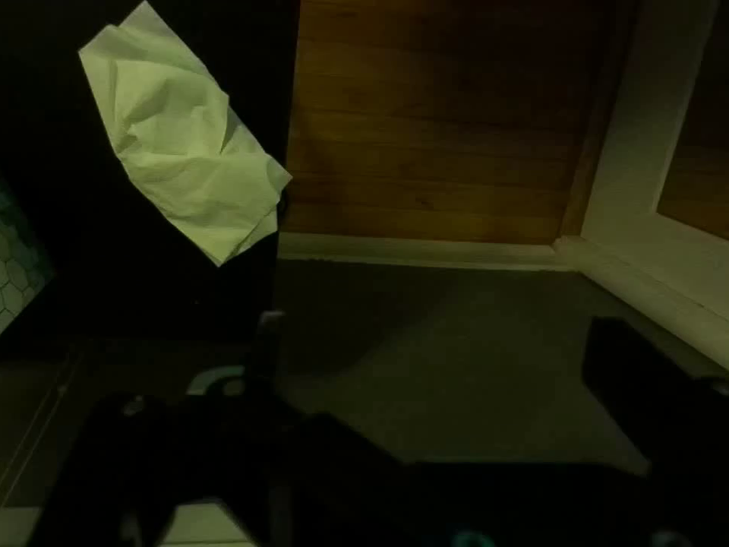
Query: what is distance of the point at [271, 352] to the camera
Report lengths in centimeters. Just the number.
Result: 13.5
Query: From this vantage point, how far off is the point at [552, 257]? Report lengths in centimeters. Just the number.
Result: 118.1
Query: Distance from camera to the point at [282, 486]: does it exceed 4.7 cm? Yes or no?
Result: yes
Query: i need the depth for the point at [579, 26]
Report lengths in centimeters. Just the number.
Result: 94.1
